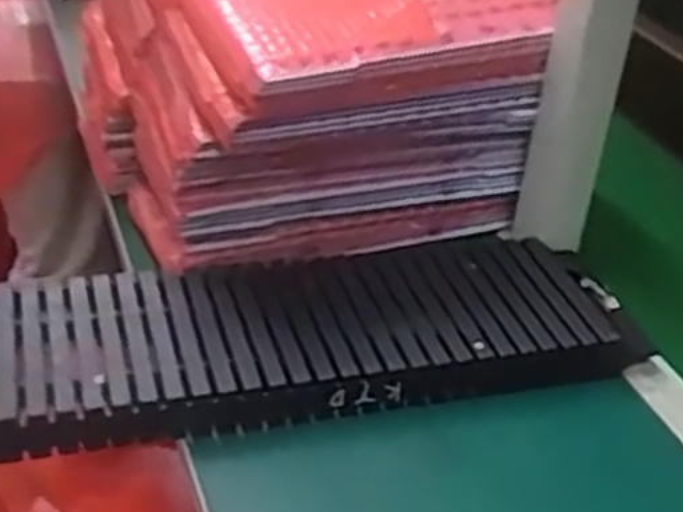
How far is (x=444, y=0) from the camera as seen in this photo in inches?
29.42

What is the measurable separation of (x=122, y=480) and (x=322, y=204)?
642 millimetres

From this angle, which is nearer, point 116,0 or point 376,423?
point 376,423

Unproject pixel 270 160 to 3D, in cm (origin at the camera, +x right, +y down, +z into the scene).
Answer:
(-5.1, -6.8, 72.4)

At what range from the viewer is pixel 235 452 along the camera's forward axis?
0.611 m

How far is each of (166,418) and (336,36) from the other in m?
0.269

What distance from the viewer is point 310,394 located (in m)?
0.621

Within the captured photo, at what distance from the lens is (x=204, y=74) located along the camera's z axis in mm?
689

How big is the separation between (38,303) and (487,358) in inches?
11.96

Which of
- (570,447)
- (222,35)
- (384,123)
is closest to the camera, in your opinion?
(570,447)

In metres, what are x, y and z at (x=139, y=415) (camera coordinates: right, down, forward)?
(-0.119, 0.094, 0.597)

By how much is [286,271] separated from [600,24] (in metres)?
0.285

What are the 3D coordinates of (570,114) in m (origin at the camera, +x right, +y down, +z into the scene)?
(0.175, -0.109, 0.764)

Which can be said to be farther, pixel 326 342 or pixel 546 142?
pixel 546 142

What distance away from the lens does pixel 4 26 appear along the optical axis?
1602 millimetres

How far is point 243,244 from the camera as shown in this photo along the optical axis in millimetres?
754

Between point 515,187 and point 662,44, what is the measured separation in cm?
45.4

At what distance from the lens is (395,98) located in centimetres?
72.4

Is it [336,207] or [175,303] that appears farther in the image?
[336,207]

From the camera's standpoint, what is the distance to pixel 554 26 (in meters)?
0.736

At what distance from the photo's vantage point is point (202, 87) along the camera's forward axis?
68.4 centimetres

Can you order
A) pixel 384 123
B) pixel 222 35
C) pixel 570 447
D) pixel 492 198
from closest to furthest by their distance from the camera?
pixel 570 447 < pixel 222 35 < pixel 384 123 < pixel 492 198

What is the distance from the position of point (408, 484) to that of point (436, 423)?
0.059 meters
